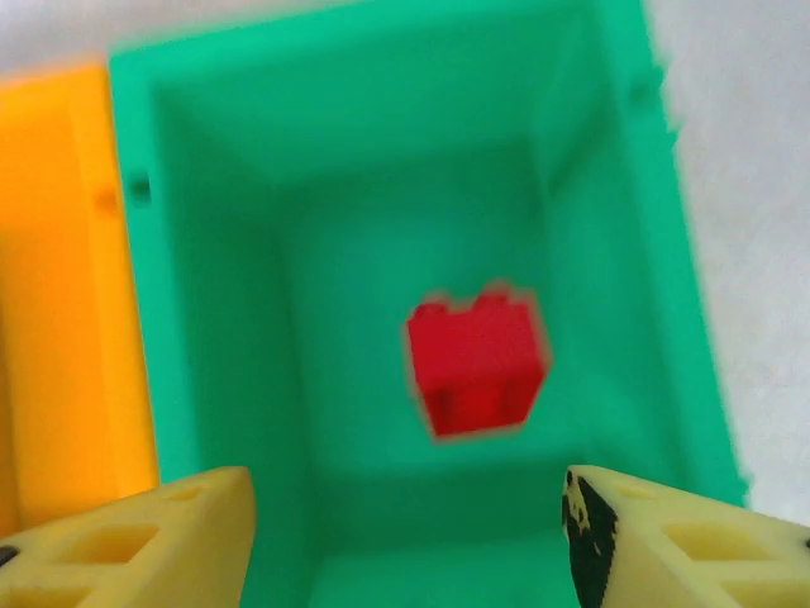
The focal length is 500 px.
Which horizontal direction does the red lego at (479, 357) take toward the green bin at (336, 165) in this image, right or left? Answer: left
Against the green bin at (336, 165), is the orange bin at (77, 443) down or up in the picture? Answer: down
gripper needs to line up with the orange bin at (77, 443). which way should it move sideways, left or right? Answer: left
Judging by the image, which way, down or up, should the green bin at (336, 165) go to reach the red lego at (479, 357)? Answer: down
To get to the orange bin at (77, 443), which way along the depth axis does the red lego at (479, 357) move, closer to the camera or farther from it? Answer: farther
